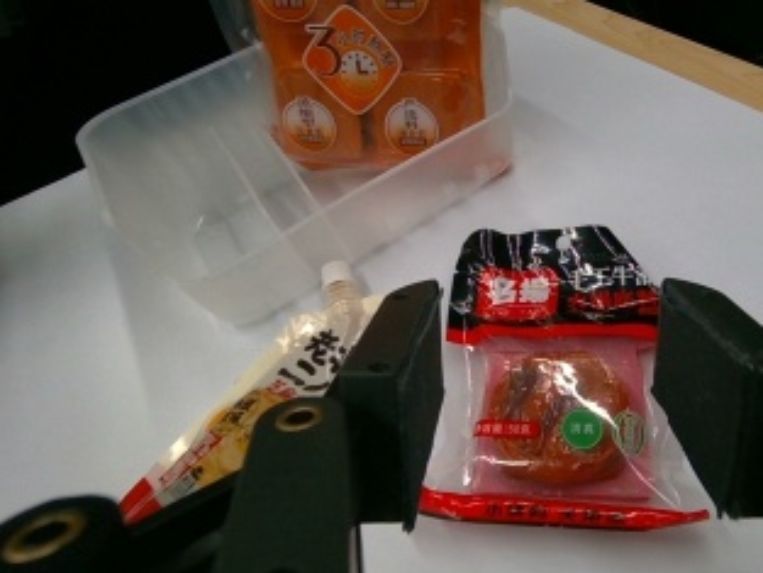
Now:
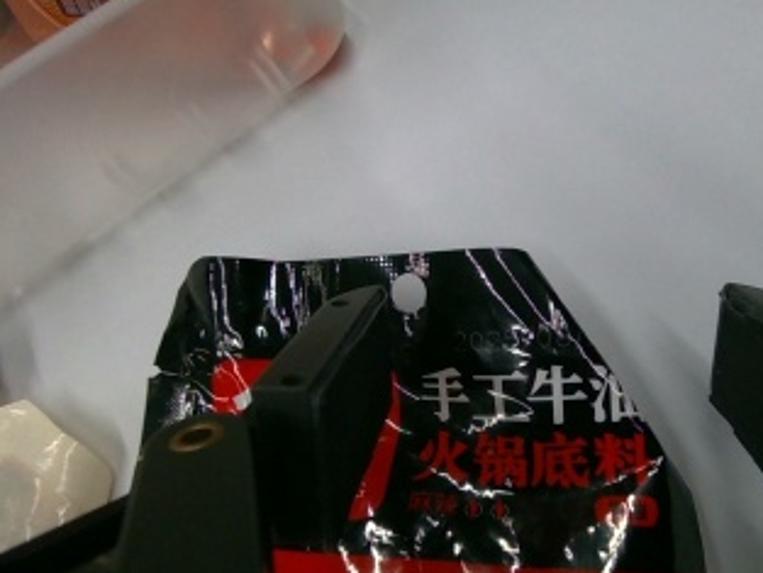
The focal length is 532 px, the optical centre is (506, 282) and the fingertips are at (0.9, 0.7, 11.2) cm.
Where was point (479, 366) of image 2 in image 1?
[592, 265]
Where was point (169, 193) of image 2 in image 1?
[424, 223]
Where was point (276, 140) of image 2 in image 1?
[477, 201]
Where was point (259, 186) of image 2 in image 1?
[471, 220]
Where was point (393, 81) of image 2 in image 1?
[534, 179]
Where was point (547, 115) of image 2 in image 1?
[608, 192]
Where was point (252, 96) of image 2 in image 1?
[470, 185]
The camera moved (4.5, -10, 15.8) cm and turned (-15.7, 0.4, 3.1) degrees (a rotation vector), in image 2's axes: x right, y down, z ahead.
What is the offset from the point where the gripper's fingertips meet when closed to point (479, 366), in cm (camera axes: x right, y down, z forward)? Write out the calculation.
Match in image 1: (592, 265)
Lens distortion: small
Without the rotation = (592, 265) rotated by (15.7, -0.4, -3.1) degrees = (587, 109)
Shift in y = 109 − 366 = -257 px
Pixels from centre = 109 − 282 = -173 px
Depth = (focal length × move down − pixels from centre × move ahead) / shift = (532 × (-10) − (-173) × 15.8) / (-257) = (-5320 − (-2733.4)) / (-257) = -2586.6 / (-257) = 10.1 cm
Right of the camera = (x − centre x) × depth / focal length = (479 − 506) × 10.1 / 532 = -0.5 cm
Down from the camera = (y − centre y) × depth / focal length = (366 − 282) × 10.1 / 532 = 1.6 cm
From the fingertips = (right, down, depth) − fingertips = (-0.5, 1.6, 10.1) − (0.9, 0.7, 11.2) = (-1.4, 0.9, -1.1) cm
Would the fingertips close on that exact spot? yes
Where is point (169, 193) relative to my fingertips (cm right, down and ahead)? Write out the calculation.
Match in image 1: (424, 223)
Lens distortion: small
Without the rotation = (424, 223) rotated by (15.7, -0.4, -3.1) degrees = (407, 72)
Shift in x = 407 − 169 = 238 px
Pixels from centre = 407 − 506 = -99 px
Depth = (focal length × move right − pixels from centre × move ahead) / shift = (532 × 4.5 − (-99) × 15.8) / 238 = (2394 − (-1564.2)) / 238 = 3958.2 / 238 = 16.6 cm
Right of the camera = (x − centre x) × depth / focal length = (169 − 506) × 16.6 / 532 = -10.5 cm
Down from the camera = (y − centre y) × depth / focal length = (193 − 282) × 16.6 / 532 = -2.8 cm
From the fingertips = (right, down, depth) − fingertips = (-10.5, -2.8, 16.6) − (0.9, 0.7, 11.2) = (-11.4, -3.5, 5.4) cm
Would the fingertips close on that exact spot? no
